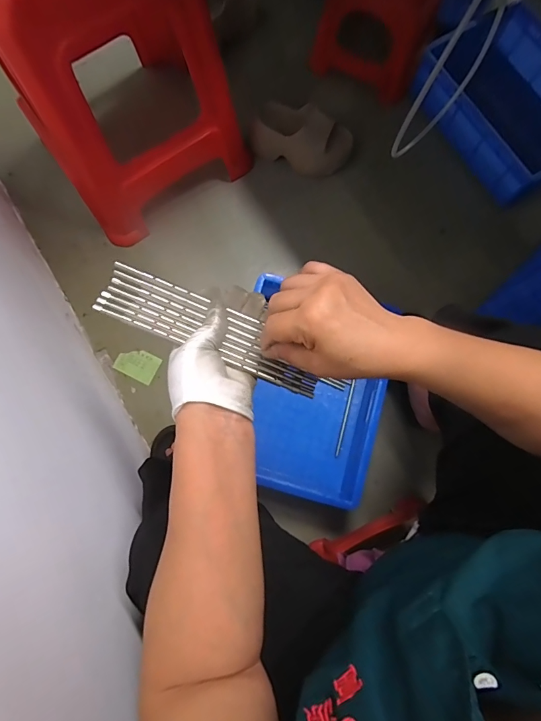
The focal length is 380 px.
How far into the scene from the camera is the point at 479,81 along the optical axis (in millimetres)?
936

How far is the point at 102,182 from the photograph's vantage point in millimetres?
719

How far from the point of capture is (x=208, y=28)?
62.6 cm

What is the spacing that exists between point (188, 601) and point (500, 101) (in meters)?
1.220

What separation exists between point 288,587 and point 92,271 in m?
0.766

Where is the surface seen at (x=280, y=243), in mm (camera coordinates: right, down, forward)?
(24, -277, 901)

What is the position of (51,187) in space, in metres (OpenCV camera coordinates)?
(-0.534, -0.421, 0.925)

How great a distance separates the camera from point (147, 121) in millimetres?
1054

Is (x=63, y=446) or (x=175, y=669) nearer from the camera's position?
(x=175, y=669)

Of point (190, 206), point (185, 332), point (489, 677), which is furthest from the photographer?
point (190, 206)

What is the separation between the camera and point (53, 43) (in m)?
0.510

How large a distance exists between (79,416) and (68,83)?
492 mm

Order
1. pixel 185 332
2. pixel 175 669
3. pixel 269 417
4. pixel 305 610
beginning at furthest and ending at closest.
1. pixel 269 417
2. pixel 305 610
3. pixel 185 332
4. pixel 175 669

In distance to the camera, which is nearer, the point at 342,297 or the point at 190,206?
the point at 342,297

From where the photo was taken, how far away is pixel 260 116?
2.795ft

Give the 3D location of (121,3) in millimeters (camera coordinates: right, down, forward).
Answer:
(-206, -494, 525)

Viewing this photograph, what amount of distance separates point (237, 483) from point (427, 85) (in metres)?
0.567

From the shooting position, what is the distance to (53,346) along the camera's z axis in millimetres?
642

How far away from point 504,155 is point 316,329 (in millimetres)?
838

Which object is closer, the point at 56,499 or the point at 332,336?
the point at 332,336

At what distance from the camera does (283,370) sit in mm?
367

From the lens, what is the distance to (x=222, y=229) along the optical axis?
0.899 m

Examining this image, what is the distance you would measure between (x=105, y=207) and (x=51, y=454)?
0.541 metres
